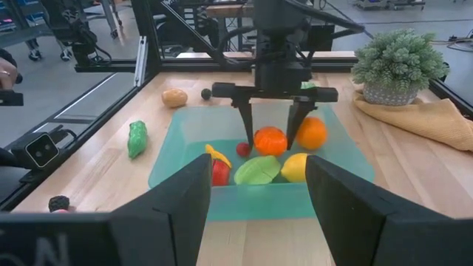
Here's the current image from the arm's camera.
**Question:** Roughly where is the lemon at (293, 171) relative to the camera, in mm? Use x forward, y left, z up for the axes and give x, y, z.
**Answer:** 318, -76, -53

